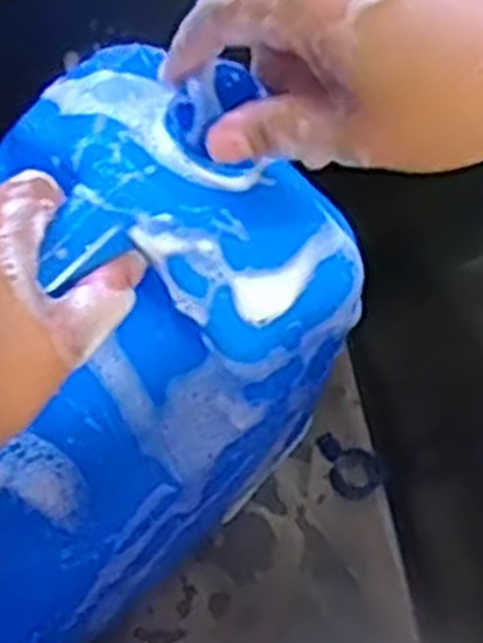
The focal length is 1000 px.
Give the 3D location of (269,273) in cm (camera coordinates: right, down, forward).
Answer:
(1.0, -1.8, 37.8)

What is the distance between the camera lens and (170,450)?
40.1 centimetres

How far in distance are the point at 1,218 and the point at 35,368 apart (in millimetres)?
50

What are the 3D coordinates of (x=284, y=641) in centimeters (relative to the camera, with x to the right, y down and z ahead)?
(3.6, 26.3, 80.5)

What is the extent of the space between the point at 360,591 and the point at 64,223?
0.562 metres

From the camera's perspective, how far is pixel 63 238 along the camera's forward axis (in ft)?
1.145

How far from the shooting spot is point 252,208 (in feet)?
1.260

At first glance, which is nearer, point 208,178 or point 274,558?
point 208,178

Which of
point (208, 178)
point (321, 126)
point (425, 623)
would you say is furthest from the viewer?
point (425, 623)

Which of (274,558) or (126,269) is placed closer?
(126,269)

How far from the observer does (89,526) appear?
1.286 ft

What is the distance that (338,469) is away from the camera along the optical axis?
0.864 metres

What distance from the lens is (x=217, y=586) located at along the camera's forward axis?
823mm

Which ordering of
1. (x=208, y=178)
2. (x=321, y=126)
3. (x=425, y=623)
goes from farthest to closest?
(x=425, y=623) > (x=208, y=178) > (x=321, y=126)

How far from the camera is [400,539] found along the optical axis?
0.839 metres

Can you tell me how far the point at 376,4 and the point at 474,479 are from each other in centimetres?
61.6

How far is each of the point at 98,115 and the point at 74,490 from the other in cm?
14.5

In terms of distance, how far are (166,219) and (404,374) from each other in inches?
22.41

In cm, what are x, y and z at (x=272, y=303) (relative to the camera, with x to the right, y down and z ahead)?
(1.1, -0.6, 37.8)

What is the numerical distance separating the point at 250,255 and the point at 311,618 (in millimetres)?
520

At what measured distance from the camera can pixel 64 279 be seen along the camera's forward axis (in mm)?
347

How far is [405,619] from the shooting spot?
0.811 metres

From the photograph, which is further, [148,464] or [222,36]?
[148,464]
